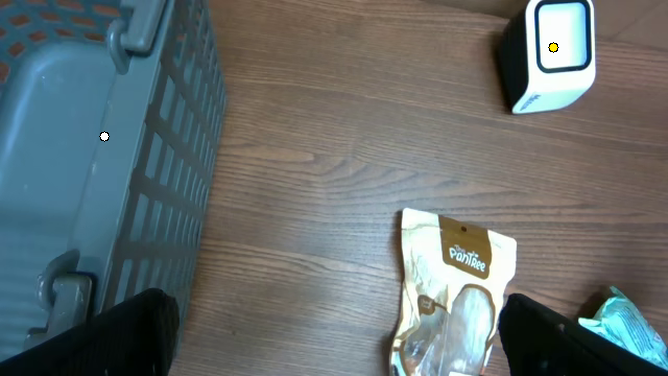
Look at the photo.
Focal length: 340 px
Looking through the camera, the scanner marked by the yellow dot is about 39.5 centimeters away.
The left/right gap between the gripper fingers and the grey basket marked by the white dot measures 10.5 centimeters left.
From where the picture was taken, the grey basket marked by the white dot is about 15.4 centimeters away.
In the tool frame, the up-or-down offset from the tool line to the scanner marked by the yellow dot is 4.8 centimeters up.
